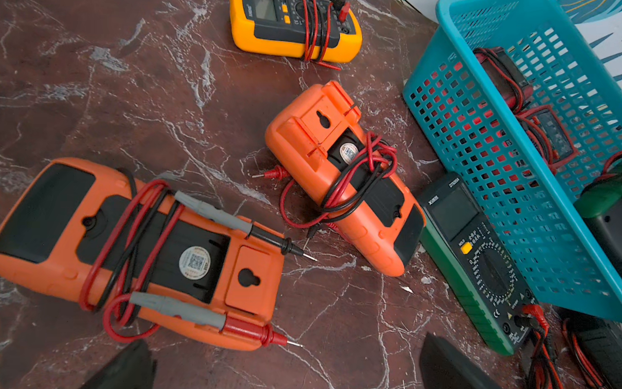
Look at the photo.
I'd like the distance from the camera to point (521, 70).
Approximately 0.436 meters.
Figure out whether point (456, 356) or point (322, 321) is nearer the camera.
Point (456, 356), it seems.
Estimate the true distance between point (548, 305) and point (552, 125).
Roughly 0.225 meters.
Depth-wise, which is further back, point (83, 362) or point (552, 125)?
Point (552, 125) is more distant.
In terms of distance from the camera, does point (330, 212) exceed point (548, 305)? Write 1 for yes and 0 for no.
0
